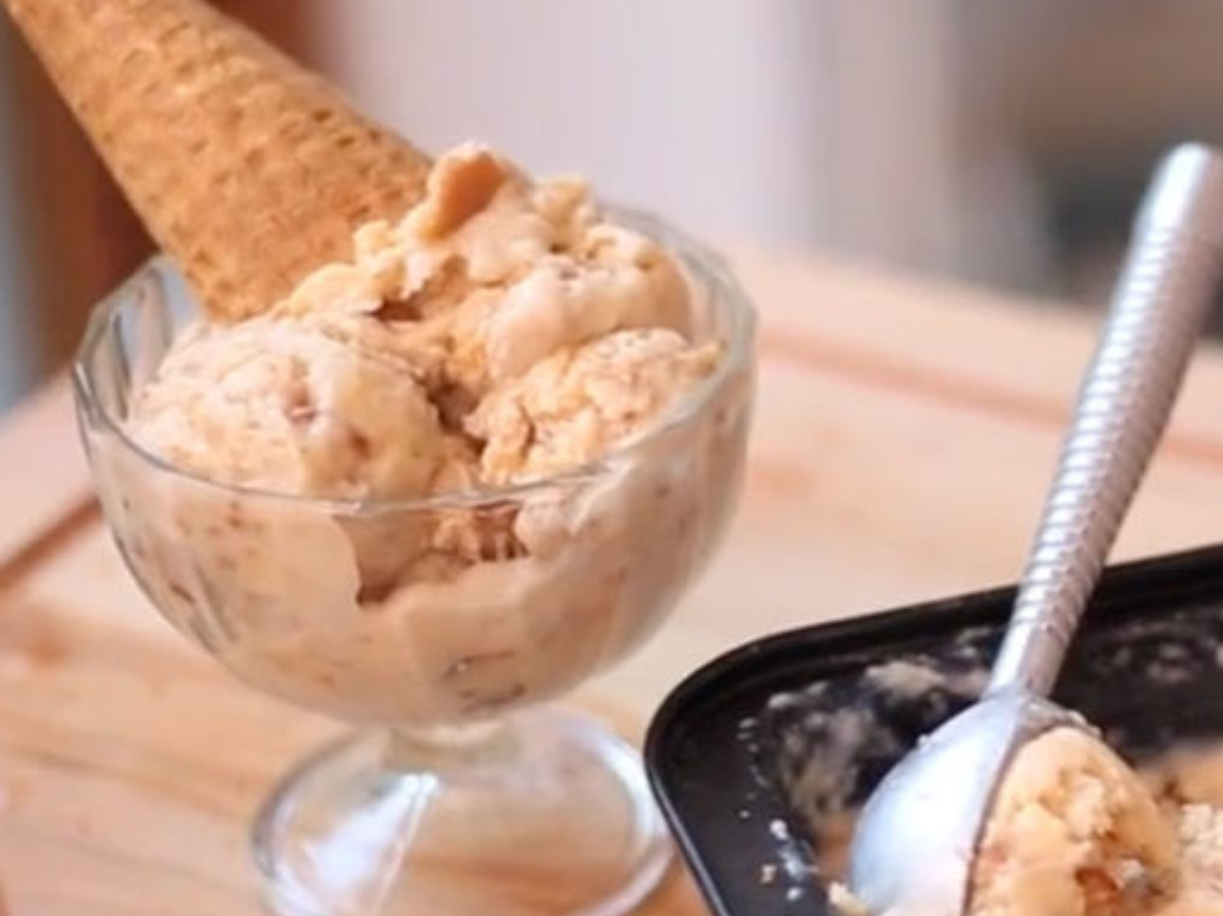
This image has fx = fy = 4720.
Query: So is the metal ice cream scoop at pixel (x=1057, y=568) further from the camera than 300 mm, would you say?
Result: yes
Query: which of the point at (x=845, y=525) and the point at (x=611, y=483) does the camera see from farther away
Result: point at (x=845, y=525)
Query: Next, the distance between the glass bowl base at pixel (x=461, y=840) and the glass dessert bowl at pixel (x=432, y=650). (Unit: mm) Leave out the unit.
Result: 66
Query: What's the camera depth reading for the point at (x=110, y=874)? (Unit: mm) Leave out the unit.
Result: 779
Query: How far away does the glass dessert bowl at pixel (x=432, y=650) sit from the point where this was shot? (Unit: mm) Leave out the unit.
Result: 729
Query: Give me the depth of the glass bowl base at pixel (x=461, y=840). (Unit: mm) Leave out the unit.
Result: 786
Query: What's the depth of the point at (x=830, y=432) in this frame? (Unit: mm) Leave out the unit.
Result: 909
